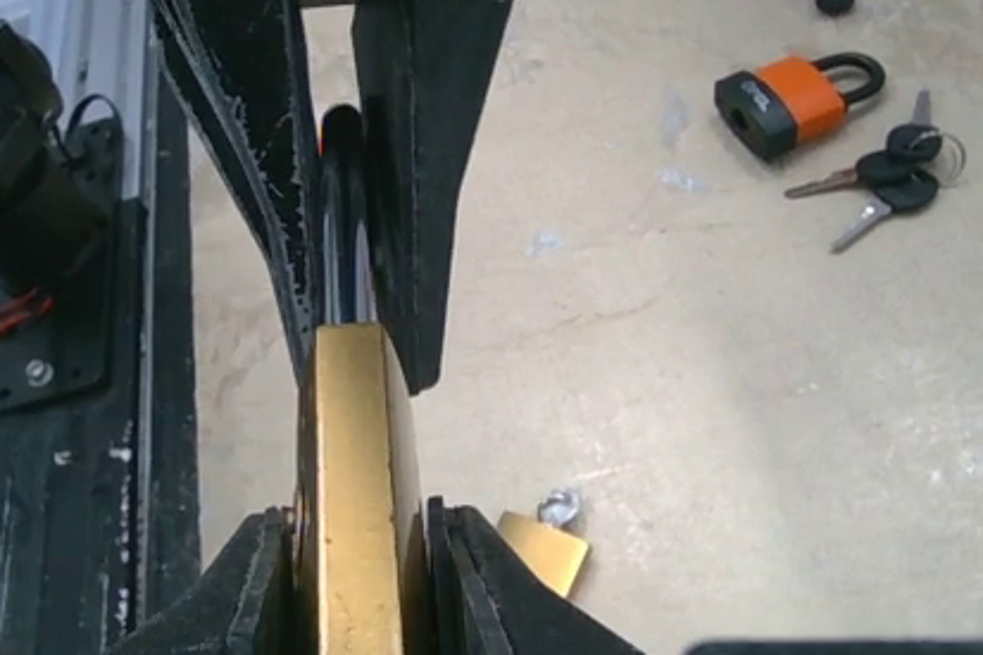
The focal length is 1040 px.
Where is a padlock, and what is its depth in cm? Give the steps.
Pixel: (784, 103)
Endpoints: (728, 125), (884, 73)
Size in pixels = √((884 − 728)² + (125 − 73)²) = 164 px
Actual size ≈ 7.4 cm
Distance = focal length × actual size ÷ size in pixels = 1040 × 7.4 ÷ 164 = 46.9 cm
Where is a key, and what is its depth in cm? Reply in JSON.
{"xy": [903, 198], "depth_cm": 43.9}
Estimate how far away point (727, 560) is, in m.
0.38
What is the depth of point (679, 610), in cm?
37.2
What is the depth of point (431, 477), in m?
0.43
